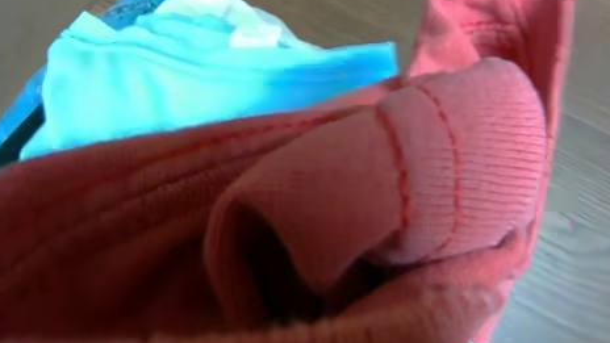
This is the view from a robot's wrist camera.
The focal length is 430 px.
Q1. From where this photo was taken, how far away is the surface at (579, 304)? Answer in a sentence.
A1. From the viewpoint of this photo, the surface at (579, 304) is 36.0 cm away.

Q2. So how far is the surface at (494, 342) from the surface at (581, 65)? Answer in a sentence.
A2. A straight line from the surface at (494, 342) to the surface at (581, 65) would be 26.9 cm long.

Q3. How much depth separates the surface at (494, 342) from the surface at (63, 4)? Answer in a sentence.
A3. Subtracting the depth of the surface at (494, 342) from that of the surface at (63, 4) gives 5.3 cm.

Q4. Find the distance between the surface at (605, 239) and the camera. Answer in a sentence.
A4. Measured from the camera, the surface at (605, 239) is 37.0 cm away.

